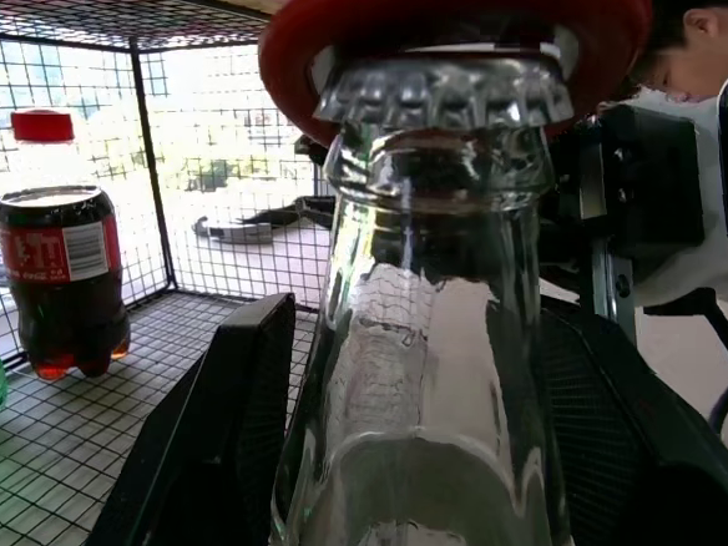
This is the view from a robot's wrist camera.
Estimate the camera's range to the surface at column 18, row 247.
[1] 7.2 cm [2] 26.0 cm [3] 13.7 cm [4] 3.8 cm
Answer: 2
The surface at column 575, row 54 from the surface at column 18, row 247, distance?
[1] 14.4 cm [2] 20.4 cm [3] 29.0 cm
Answer: 3
The surface at column 4, row 216 — depth?
[1] 41.3 cm [2] 66.4 cm [3] 25.7 cm
Answer: 3
